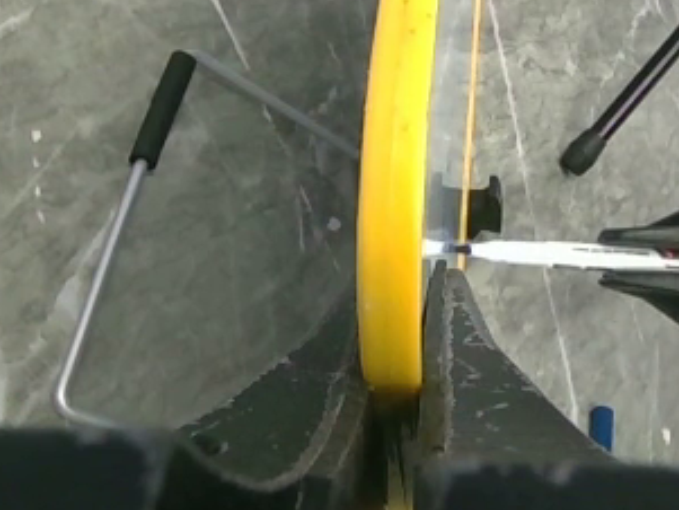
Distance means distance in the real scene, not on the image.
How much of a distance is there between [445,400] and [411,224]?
19mm

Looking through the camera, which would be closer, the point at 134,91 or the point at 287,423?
the point at 287,423

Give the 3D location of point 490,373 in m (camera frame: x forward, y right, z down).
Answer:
(0.097, 0.017, 0.013)

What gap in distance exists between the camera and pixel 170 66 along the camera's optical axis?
358mm

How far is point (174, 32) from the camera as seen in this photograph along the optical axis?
1.205ft

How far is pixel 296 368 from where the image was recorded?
10.1 cm

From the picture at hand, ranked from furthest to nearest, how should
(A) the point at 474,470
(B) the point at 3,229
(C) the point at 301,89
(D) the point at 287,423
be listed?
(C) the point at 301,89 > (B) the point at 3,229 > (D) the point at 287,423 > (A) the point at 474,470

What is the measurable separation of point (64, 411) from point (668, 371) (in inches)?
14.15

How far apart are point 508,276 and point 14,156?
245mm

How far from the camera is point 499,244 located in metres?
0.313

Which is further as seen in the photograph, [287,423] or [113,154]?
[113,154]

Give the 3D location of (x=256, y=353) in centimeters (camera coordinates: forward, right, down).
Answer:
(34.8, -3.1, 3.7)

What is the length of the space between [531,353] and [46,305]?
0.788 feet

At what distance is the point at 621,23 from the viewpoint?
0.615 metres

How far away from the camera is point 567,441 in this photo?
0.259 feet

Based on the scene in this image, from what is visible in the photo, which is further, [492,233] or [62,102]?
[492,233]

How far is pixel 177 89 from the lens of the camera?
35.6 centimetres

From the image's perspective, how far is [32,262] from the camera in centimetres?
30.5

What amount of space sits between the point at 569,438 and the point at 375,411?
0.064ft

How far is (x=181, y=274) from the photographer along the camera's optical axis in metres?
0.338

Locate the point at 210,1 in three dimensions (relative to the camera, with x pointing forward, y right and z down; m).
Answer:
(0.384, -0.055, -0.110)

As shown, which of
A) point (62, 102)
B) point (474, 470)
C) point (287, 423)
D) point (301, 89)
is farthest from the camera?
point (301, 89)

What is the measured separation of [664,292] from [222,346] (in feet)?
0.544
